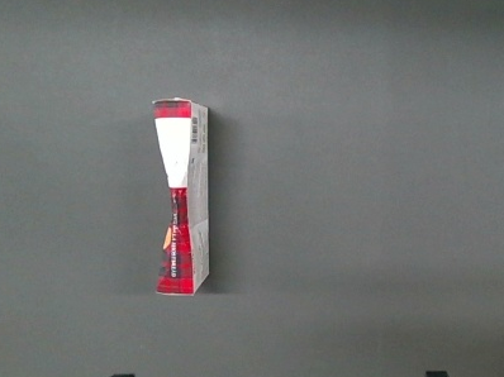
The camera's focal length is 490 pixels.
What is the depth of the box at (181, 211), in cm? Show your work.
Actual size ≈ 21.0 cm
Edges: (180, 99), (182, 295)
Size in pixels = sqrt((182 - 180)^2 + (295 - 99)^2) = 196 px
Distance = focal length * actual size / size in pixels = 490 * 21.0 / 196 = 52.5 cm
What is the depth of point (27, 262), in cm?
63.5
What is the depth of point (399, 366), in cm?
65.3
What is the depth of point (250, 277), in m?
0.64
